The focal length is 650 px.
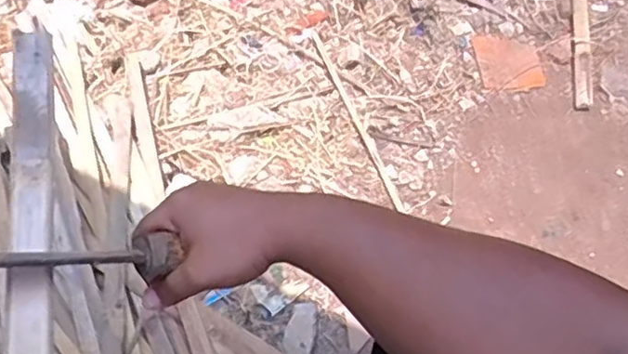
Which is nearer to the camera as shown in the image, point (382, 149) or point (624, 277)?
point (624, 277)

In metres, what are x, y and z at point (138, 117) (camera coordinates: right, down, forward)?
(-0.288, -0.098, 1.101)

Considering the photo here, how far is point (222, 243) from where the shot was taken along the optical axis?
1.467ft

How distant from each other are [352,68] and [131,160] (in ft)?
1.412

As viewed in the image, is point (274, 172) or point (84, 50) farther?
point (84, 50)

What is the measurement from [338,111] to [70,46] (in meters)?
0.521

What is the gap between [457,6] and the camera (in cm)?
132.9

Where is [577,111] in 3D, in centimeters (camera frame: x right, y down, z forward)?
(48.4, -12.0, 115.9)

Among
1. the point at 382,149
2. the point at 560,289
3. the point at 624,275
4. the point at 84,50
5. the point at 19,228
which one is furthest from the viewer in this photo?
the point at 84,50

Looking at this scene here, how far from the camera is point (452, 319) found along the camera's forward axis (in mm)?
376

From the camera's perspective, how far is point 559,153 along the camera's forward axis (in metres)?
1.123

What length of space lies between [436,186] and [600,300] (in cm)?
71.4

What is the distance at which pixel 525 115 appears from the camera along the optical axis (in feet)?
3.853

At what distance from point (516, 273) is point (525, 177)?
0.743 meters

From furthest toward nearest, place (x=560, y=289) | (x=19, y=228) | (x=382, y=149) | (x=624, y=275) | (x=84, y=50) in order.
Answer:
(x=84, y=50) > (x=382, y=149) > (x=624, y=275) > (x=19, y=228) > (x=560, y=289)

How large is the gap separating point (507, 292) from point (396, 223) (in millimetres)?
86

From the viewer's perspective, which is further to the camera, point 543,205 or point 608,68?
point 608,68

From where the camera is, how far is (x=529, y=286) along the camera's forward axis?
1.200 feet

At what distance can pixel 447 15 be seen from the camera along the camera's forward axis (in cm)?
131.0

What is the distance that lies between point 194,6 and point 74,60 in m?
0.254

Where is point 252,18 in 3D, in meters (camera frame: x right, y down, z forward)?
(-0.120, -0.313, 1.297)

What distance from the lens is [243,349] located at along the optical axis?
851 millimetres

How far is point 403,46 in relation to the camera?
1.261 meters
